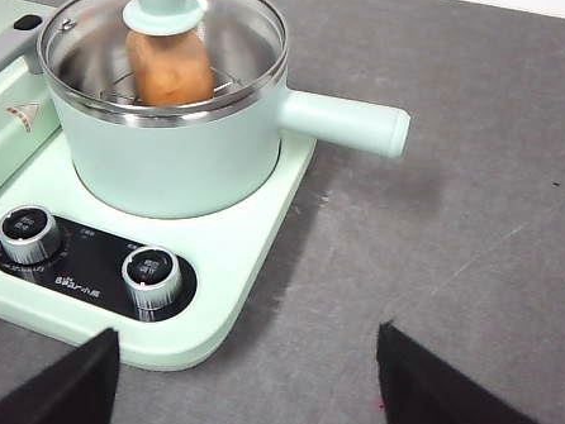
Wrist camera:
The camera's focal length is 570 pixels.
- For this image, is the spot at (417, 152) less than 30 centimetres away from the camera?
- no
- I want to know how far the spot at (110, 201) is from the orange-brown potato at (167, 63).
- around 9.8 centimetres
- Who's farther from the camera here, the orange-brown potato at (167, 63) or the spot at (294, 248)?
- the spot at (294, 248)
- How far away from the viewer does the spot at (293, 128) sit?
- around 37.4 centimetres
